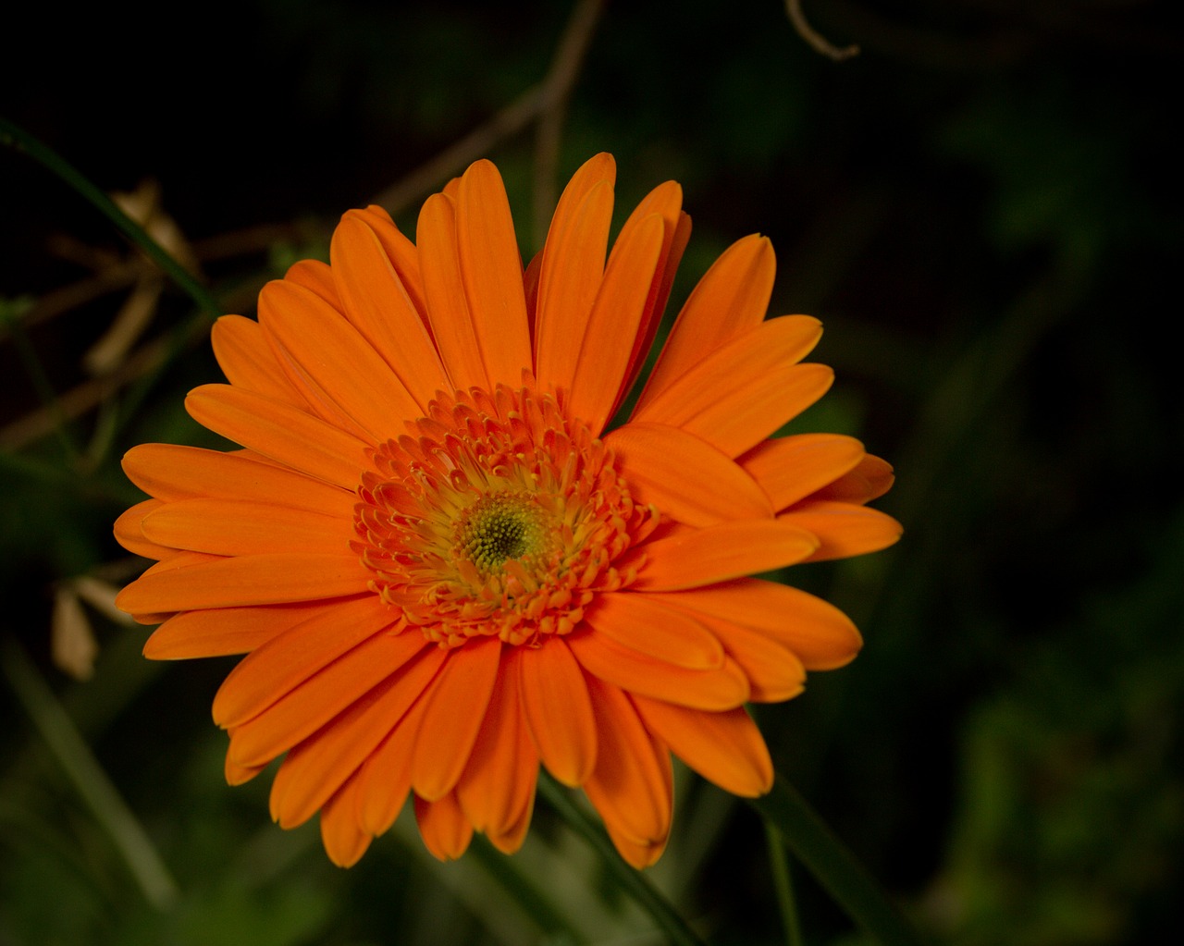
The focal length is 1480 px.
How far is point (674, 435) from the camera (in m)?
0.165
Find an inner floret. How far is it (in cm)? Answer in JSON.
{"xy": [496, 519], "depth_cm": 20.5}
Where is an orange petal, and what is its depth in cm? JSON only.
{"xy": [246, 583], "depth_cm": 17.4}
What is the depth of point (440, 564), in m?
0.204
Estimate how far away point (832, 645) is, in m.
0.151
